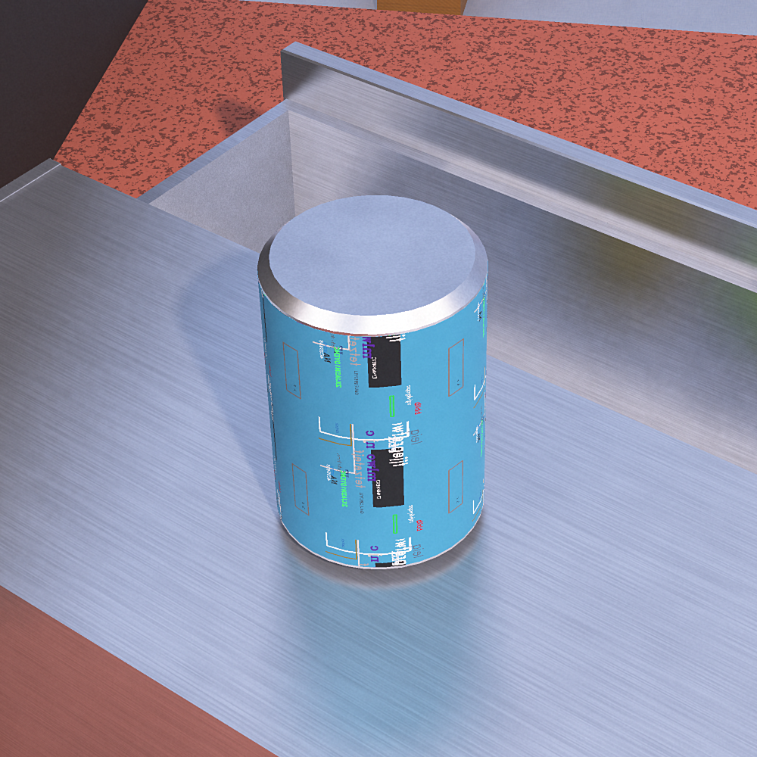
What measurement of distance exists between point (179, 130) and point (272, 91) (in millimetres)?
74

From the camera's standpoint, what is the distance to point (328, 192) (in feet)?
3.105

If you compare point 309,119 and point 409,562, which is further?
point 309,119

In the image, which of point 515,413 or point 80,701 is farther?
point 515,413

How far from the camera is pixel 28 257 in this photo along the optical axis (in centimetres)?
77.2

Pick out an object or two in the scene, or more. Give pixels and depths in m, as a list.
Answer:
- can [376, 378]: 0.565 m

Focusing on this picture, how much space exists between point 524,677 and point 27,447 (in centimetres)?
21.3

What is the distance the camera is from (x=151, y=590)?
0.619m

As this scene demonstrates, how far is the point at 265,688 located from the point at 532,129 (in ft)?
1.201

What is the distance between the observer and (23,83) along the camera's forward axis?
1076 millimetres

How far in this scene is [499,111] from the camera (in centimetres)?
116.8

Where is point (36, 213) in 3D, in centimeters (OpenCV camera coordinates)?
(-15.0, -7.3, 79.8)

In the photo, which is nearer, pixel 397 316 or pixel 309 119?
pixel 397 316

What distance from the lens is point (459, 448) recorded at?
0.599 m

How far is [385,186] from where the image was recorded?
0.916 m

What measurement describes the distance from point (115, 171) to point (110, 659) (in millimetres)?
574

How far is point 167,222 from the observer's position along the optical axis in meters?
0.789

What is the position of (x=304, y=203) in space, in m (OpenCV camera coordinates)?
(-0.039, -0.093, 0.963)
